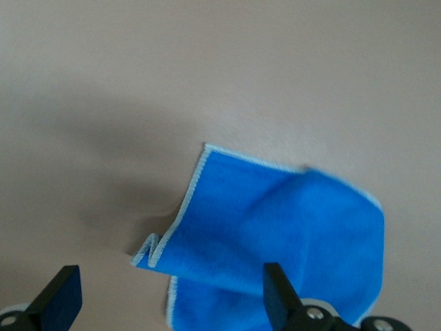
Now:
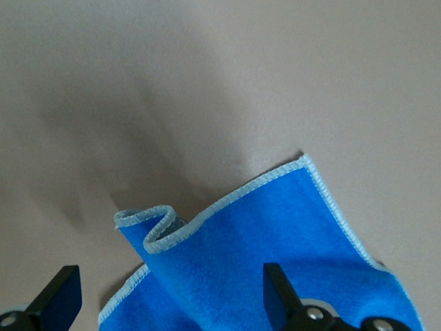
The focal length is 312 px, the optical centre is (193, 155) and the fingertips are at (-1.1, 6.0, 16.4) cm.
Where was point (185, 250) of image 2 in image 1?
[169, 251]
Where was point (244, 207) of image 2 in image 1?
[199, 199]
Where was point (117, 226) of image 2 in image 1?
[134, 266]
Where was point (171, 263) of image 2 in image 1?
[167, 263]
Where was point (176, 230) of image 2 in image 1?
[158, 244]
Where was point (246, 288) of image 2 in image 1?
[223, 245]
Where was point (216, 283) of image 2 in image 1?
[199, 255]
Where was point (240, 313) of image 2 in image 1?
[225, 261]
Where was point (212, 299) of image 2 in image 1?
[202, 265]
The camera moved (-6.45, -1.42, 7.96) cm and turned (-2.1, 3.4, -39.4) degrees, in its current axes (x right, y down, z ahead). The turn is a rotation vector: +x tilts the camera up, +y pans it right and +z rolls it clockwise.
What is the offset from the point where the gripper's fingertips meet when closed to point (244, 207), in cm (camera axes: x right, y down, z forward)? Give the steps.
Match in image 1: (199, 199)
Lens distortion: small
Corrected for the turn = (199, 199) rotated by (2.1, -3.4, 39.4) degrees = (156, 176)
Shift in x = 156 - 244 = -88 px
Pixels from centre = 156 - 193 = -37 px
Depth = (focal length × move right - pixels from centre × move ahead) / shift = (312 × (-6.45) - (-37) × 7.96) / (-88) = (-2012.4 - (-294.52)) / (-88) = -1717.88 / (-88) = 19.5 cm
Right of the camera = (x - centre x) × depth / focal length = (244 - 193) × 19.5 / 312 = 3.2 cm
Down from the camera = (y - centre y) × depth / focal length = (207 - 155) × 19.5 / 312 = 3.2 cm
Offset = (right, down, depth) - fingertips = (3.2, 3.2, 19.5) - (-1.1, 6.0, 16.4) = (4.3, -2.8, 3.1) cm
Between the fingers? no
